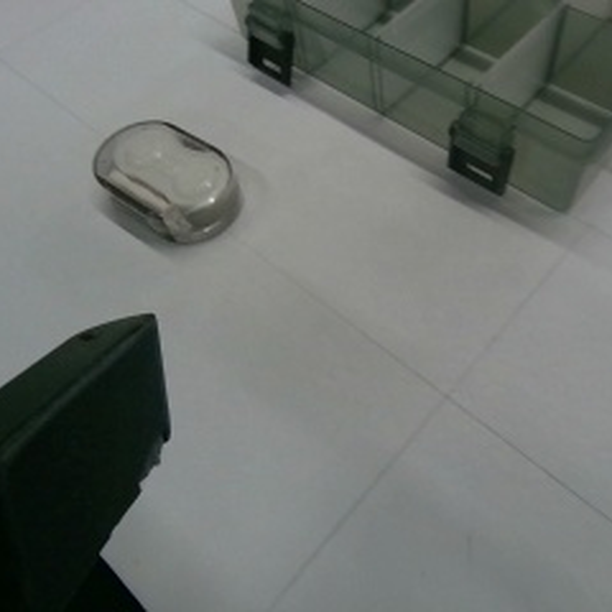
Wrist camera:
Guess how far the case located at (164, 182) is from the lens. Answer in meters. 0.222 m
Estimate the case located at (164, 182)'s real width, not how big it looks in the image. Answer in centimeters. 4.1 cm
